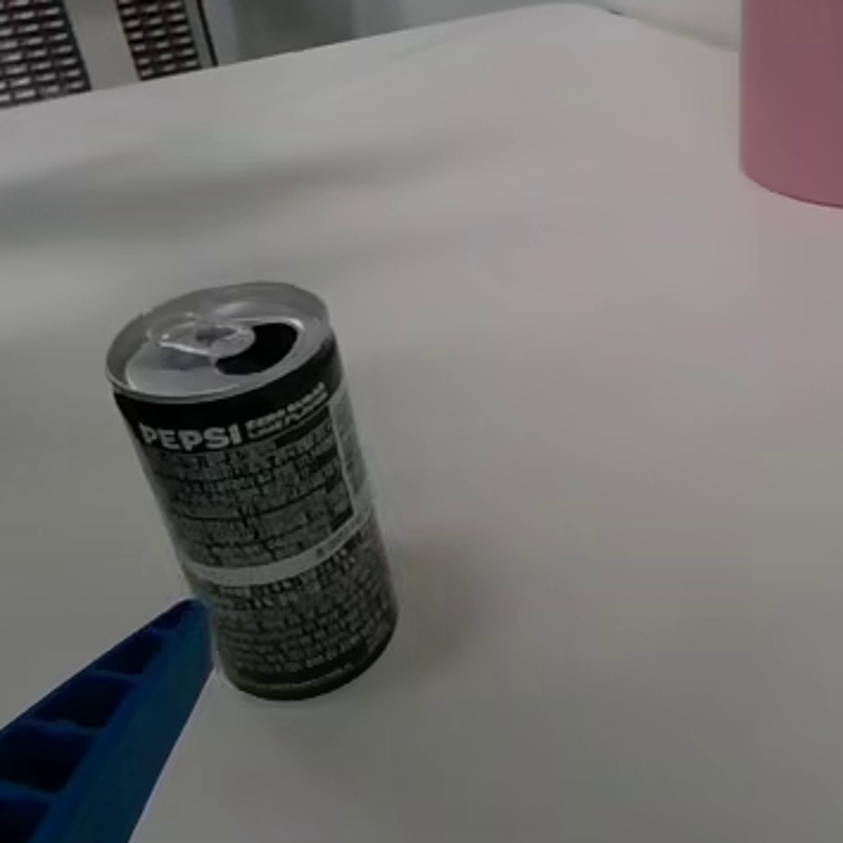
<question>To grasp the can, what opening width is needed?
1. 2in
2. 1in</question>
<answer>1.</answer>
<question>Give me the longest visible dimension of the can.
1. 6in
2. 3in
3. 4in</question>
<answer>3.</answer>
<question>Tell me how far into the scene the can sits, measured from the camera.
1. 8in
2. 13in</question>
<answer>1.</answer>
